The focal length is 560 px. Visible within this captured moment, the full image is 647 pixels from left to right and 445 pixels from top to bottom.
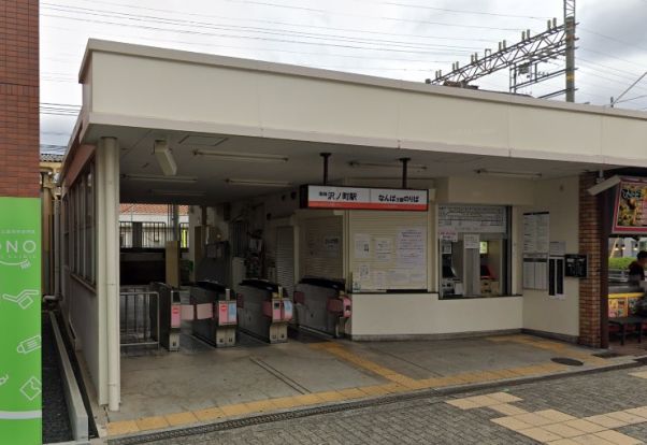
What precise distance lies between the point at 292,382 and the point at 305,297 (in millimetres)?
3858

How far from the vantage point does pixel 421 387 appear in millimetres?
6848

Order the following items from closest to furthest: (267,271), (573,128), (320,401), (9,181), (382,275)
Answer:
1. (9,181)
2. (320,401)
3. (573,128)
4. (382,275)
5. (267,271)

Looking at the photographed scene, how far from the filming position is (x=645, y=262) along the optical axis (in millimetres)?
10977

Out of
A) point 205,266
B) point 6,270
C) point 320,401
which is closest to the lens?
point 6,270

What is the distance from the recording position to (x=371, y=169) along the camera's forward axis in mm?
8672

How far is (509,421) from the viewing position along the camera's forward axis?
225 inches

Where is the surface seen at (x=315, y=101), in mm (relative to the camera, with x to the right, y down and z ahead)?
(-90, -1347, 6227)

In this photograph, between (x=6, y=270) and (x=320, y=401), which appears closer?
(x=6, y=270)

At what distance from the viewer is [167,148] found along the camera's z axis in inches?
241

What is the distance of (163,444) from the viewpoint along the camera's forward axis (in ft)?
16.7

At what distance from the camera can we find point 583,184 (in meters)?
9.41

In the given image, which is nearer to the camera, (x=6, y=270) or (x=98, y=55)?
(x=6, y=270)

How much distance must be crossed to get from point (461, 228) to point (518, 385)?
3.74 m

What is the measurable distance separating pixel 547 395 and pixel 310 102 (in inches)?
175

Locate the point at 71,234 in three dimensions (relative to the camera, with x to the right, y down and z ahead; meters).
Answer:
(-5.24, 0.26, 11.62)

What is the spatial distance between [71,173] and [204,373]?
5624 millimetres

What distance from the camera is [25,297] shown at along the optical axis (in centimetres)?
428

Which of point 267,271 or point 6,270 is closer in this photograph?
point 6,270

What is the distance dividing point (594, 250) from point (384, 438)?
5.76m

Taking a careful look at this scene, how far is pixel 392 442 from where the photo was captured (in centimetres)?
517

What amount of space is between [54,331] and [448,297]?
7615 mm

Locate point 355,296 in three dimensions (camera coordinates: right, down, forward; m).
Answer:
(0.55, 1.27, 9.66)
